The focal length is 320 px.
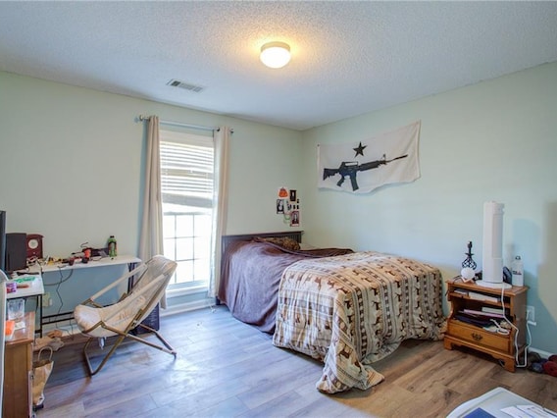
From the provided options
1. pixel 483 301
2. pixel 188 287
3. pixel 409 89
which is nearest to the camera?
pixel 483 301

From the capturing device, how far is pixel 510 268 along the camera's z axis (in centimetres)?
288

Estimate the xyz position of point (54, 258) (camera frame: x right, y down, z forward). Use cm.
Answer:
(-216, 48, 297)

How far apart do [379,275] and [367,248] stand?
1.23 meters

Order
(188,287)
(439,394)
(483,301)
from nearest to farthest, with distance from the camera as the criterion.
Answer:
1. (439,394)
2. (483,301)
3. (188,287)

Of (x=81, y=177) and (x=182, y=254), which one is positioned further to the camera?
(x=182, y=254)

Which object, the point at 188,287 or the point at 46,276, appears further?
the point at 188,287

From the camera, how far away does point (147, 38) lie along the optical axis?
2231 millimetres

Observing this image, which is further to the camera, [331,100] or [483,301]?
[331,100]

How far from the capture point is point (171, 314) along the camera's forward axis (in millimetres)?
3674

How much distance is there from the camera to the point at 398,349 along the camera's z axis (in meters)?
2.90

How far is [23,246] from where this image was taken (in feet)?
8.29

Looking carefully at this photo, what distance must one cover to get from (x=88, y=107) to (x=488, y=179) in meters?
4.00

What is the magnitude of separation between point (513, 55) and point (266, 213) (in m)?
3.11

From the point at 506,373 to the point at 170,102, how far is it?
13.4 feet

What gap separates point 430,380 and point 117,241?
316cm

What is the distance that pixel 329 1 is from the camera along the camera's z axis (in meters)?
1.86

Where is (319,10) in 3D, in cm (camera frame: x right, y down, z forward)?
(24, -120, 194)

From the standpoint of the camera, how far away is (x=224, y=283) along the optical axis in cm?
395

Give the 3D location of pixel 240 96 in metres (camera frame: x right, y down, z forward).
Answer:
(-0.41, -1.22, 3.44)

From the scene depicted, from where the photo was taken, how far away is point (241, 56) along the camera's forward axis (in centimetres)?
250

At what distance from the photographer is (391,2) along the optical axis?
6.17ft

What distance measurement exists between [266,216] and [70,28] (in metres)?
3.06
